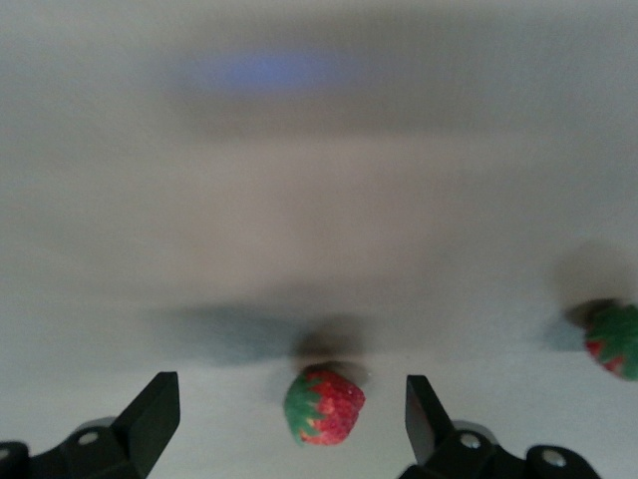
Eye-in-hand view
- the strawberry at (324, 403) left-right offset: right: 0.012 metres
